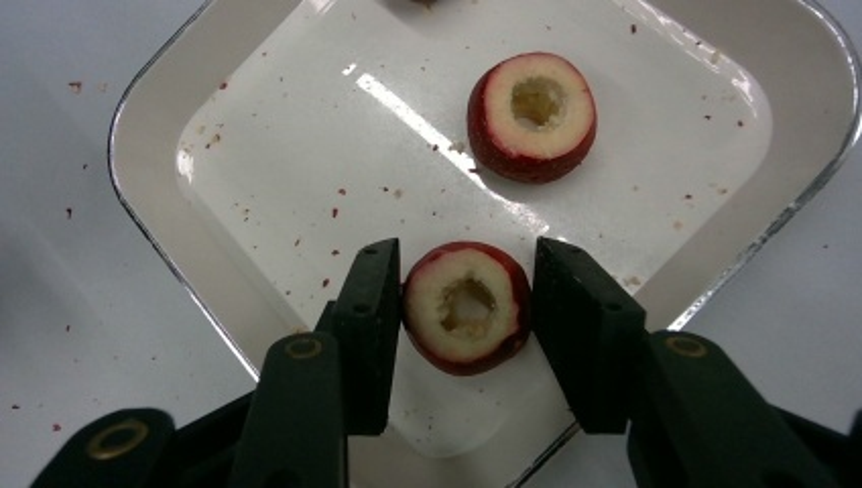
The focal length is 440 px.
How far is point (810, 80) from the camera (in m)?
0.100
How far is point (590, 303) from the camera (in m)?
0.071
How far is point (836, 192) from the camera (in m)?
0.107
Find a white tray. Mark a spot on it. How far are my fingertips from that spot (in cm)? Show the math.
Where the fingertips would meet: at (465, 269), depth ≈ 11.2 cm
White tray: at (289, 135), depth ≈ 13.5 cm
Ahead = object depth - fingertip depth = 13.5 - 11.2 = 2.3 cm
Right of the fingertips ≈ -5.2 cm
Down from the fingertips ≈ -4.0 cm
Distance = √(ahead² + right² + down²) = √(2.3² + (-5.2)² + (-4.0)²) = 7.0 cm
